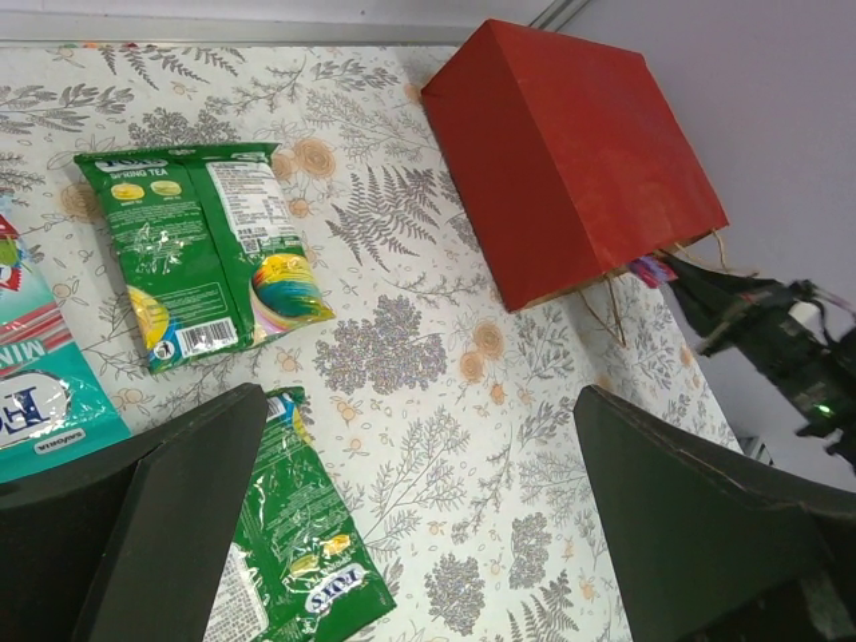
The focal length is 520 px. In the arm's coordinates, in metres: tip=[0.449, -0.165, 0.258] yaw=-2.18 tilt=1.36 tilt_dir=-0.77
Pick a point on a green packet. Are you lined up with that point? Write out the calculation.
Green packet: pixel (209, 248)
Spot straight below the gripper: (198, 487)
Gap right in the image ≈ -0.028 m (measured parallel to the ground, though from here the point appears right of the landing spot)
Gap up in the image ≈ 0.150 m
Image right, in the arm's axes = (cos(yaw), sin(yaw)) = (cos(-2.18), sin(-2.18)) = (-0.572, -0.820)
Image up, in the arm's axes = (-sin(yaw), cos(yaw)) = (0.820, -0.572)
Move = gap right · image right + gap up · image up = -0.028 · (-0.572, -0.820) + 0.150 · (0.820, -0.572) = (0.139, -0.063) m
New position = tip + move = (0.449, -0.165) + (0.139, -0.063) = (0.588, -0.228) m
Distance to move = √(0.139² + (-0.063)²) = 0.153 m
Lined up (within 0.02 m)? 0.153 ≥ 0.02, so no
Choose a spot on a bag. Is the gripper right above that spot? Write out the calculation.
Bag: pixel (58, 415)
Spot straight below the gripper: (198, 487)
Gap right in the image ≈ -0.083 m
Gap up in the image ≈ 0.028 m
Image right, in the arm's axes = (cos(yaw), sin(yaw)) = (cos(-2.18), sin(-2.18)) = (-0.572, -0.820)
Image up, in the arm's axes = (-sin(yaw), cos(yaw)) = (0.820, -0.572)
Move = gap right · image right + gap up · image up = -0.083 · (-0.572, -0.820) + 0.028 · (0.820, -0.572) = (0.070, 0.052) m
New position = tip + move = (0.449, -0.165) + (0.070, 0.052) = (0.519, -0.113) m
Distance to move = √(0.070² + 0.052²) = 0.087 m
Lined up (within 0.02 m)? 0.087 ≥ 0.02, so no
